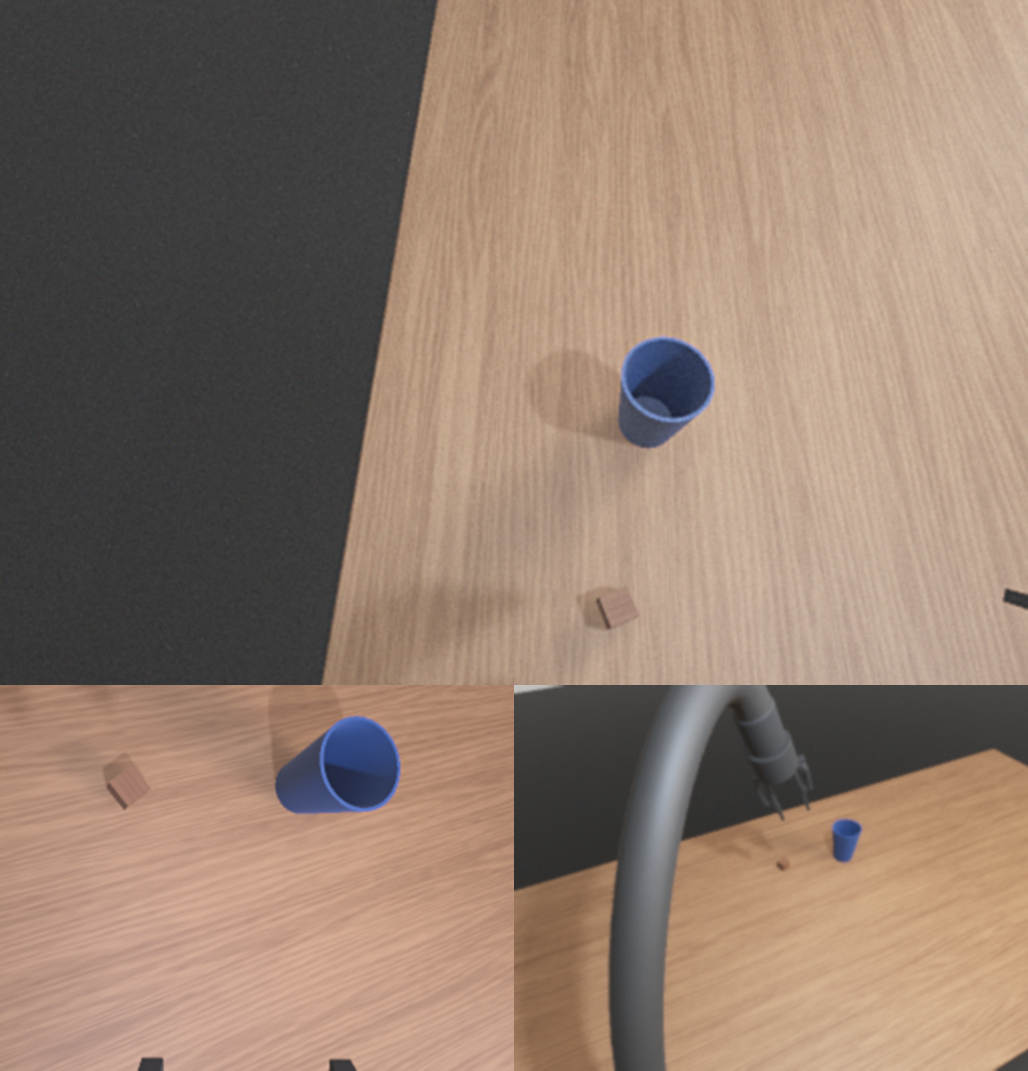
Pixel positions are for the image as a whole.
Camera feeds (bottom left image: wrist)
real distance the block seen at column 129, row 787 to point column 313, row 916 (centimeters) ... 23
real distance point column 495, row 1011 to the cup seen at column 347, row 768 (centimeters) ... 37
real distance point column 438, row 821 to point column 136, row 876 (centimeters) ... 36
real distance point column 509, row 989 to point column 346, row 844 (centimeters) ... 30
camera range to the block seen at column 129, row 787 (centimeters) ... 38
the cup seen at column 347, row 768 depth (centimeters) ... 45
